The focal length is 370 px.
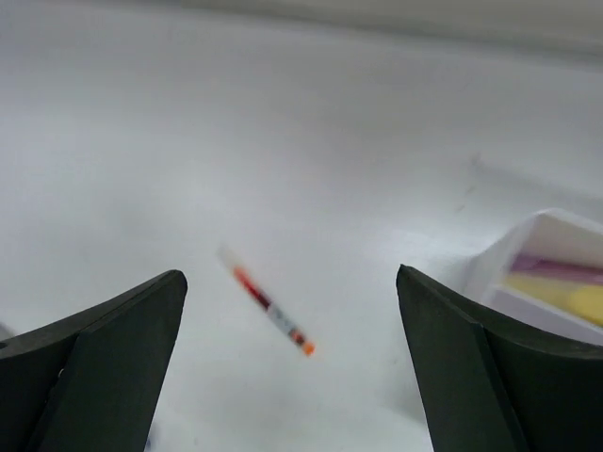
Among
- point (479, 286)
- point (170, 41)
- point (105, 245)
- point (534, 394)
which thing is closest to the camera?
point (534, 394)

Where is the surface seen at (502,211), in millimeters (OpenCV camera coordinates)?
(186, -16, 345)

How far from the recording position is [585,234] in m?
0.207

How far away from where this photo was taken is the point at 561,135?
350 millimetres

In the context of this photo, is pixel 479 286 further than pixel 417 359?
Yes

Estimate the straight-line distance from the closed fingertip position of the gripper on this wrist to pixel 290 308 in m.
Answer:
0.226

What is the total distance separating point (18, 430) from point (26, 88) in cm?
61.9

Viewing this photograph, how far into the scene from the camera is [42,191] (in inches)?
18.58

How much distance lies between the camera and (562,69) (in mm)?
365

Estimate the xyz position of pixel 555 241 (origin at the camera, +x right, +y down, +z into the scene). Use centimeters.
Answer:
(15.4, 0.8, 22.5)

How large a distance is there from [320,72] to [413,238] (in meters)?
0.217

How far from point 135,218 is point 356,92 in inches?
11.41

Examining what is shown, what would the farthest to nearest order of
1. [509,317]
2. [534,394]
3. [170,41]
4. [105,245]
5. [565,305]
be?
[170,41], [105,245], [565,305], [509,317], [534,394]

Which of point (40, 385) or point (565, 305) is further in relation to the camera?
point (565, 305)

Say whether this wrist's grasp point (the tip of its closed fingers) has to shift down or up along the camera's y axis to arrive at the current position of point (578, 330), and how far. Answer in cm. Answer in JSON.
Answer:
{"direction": "down", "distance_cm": 4.1}

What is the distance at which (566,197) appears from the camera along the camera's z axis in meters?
0.336

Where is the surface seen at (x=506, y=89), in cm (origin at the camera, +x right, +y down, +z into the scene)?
(20.5, -14.0, 37.2)

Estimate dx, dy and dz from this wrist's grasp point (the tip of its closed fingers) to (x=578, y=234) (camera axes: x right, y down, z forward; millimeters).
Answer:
(162, -16, 61)

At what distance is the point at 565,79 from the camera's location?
0.361 m

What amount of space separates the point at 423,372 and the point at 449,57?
0.376 m

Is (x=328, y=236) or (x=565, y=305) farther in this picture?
(x=328, y=236)

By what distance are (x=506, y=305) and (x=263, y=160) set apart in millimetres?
278

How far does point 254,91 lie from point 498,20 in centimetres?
26.5

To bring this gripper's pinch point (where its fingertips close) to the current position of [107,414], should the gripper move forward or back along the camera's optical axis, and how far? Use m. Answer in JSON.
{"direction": "back", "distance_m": 0.058}

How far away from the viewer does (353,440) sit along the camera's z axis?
0.328m

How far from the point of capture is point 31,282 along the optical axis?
0.443m

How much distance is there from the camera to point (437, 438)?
10.6cm
